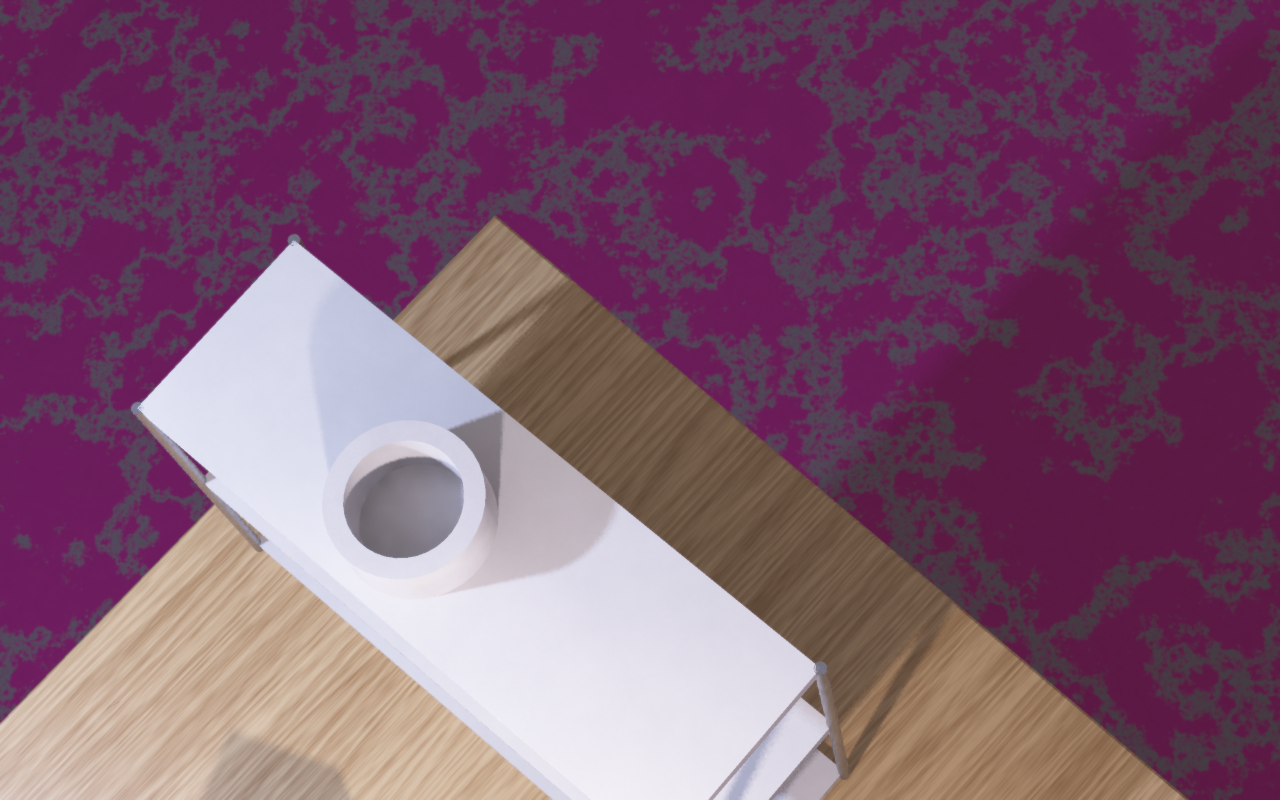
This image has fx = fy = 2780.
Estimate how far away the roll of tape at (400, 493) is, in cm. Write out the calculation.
Physical size: about 11.1 cm
Opposite edges: (366, 432), (453, 588)
Size in pixels = sqrt((453 - 366)^2 + (588 - 432)^2) = 179 px
Distance = focal length * physical size / size in pixels = 2780 * 11.1 / 179 = 172.4 cm
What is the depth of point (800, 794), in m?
1.995
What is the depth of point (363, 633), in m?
2.071
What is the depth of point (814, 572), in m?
2.060
